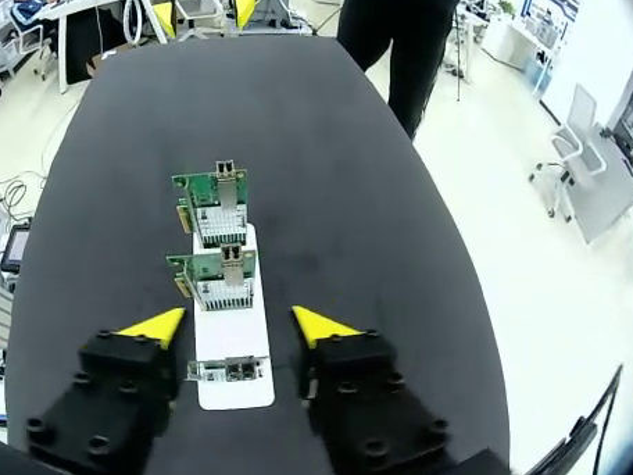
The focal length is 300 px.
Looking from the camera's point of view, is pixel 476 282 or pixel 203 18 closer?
pixel 476 282

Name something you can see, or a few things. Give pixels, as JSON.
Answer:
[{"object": "module", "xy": [232, 370]}]

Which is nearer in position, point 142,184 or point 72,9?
point 142,184

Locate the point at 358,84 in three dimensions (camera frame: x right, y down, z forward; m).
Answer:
(0.109, -0.335, 0.590)

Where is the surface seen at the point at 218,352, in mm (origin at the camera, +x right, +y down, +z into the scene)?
(-102, 130, 295)

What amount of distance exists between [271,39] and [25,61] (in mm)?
3837

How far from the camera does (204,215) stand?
0.276 meters

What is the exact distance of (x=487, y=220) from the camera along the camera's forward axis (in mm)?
1545

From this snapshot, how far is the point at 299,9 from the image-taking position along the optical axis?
275.1 cm

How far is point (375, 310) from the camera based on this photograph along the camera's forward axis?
1.146ft

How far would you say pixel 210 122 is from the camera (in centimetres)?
46.3

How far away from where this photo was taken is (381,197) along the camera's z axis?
0.435 metres

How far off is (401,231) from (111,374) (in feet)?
1.296

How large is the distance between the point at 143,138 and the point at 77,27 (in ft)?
7.001

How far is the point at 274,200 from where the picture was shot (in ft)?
1.320

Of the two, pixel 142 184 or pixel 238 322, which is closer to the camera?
pixel 238 322

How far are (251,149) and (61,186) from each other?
338 millimetres

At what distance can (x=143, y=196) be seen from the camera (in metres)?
0.370
